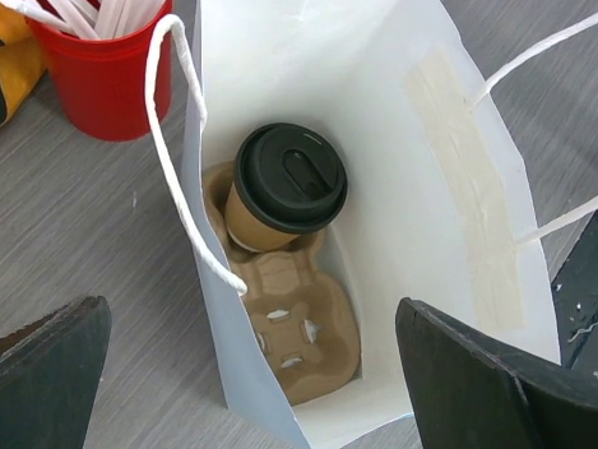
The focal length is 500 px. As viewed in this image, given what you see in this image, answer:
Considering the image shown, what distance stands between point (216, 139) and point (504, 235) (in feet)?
0.700

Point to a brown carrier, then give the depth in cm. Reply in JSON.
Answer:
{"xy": [301, 333], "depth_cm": 45.7}

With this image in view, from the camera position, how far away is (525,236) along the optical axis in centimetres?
23.9

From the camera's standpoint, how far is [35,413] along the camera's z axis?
0.095 m

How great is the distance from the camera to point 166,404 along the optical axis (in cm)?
41.8

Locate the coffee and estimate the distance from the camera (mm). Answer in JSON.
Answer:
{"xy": [290, 180], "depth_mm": 360}

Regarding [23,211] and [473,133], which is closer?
[473,133]

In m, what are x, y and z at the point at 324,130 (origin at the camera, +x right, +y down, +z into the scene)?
(0.019, -0.073, 0.398)

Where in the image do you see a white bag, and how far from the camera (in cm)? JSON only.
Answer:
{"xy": [466, 193], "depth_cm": 27.9}

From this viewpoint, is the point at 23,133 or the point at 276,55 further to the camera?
the point at 23,133

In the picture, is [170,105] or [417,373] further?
[170,105]

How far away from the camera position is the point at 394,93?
305mm

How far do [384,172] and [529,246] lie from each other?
129 mm

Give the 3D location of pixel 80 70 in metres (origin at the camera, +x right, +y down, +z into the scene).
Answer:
(-0.161, -0.113, 0.362)

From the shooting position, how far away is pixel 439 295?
31.7 centimetres

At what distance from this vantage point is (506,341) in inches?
9.95

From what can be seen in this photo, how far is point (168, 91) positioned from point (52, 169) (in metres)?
0.130

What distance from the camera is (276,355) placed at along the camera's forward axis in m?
0.444

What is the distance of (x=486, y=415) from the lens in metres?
0.094

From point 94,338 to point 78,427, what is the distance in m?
0.024
